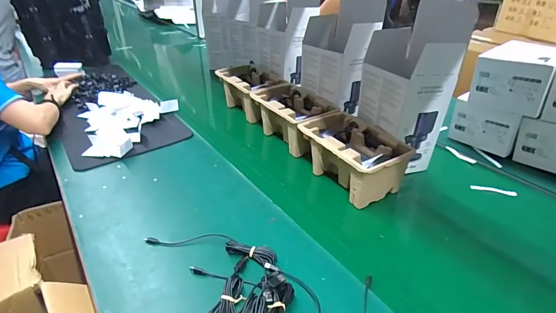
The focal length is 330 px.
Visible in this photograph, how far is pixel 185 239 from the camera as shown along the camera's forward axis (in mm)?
604

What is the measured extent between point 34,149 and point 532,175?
4.483 feet

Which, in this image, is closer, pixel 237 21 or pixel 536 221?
pixel 536 221

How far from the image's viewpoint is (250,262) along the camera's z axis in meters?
0.559

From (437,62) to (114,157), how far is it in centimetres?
74.6

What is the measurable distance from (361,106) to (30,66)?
144.1cm

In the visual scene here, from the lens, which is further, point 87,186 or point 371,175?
point 87,186

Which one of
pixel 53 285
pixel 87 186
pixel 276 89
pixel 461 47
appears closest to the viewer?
pixel 53 285

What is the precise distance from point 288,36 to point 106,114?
57.9cm

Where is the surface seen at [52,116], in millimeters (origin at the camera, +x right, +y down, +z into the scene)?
(-566, -102, 839)

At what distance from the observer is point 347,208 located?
709 mm

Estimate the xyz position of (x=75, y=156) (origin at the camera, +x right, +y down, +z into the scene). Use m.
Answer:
(-0.490, 0.001, 0.806)

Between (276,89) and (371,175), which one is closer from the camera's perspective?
(371,175)

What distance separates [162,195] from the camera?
0.704 m

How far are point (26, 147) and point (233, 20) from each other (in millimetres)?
786

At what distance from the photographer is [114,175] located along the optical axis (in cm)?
75.6

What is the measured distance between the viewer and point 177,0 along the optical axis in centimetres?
227.4

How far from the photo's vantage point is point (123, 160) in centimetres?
80.7

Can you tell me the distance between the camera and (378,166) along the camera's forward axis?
631 millimetres

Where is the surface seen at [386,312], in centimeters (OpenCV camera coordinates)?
(15.8, 22.8, 48.7)

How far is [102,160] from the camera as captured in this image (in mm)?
794

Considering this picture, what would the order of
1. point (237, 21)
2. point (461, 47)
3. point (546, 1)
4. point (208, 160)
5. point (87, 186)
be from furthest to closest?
point (546, 1) > point (237, 21) > point (208, 160) > point (87, 186) > point (461, 47)

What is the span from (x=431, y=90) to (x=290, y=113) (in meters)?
0.314
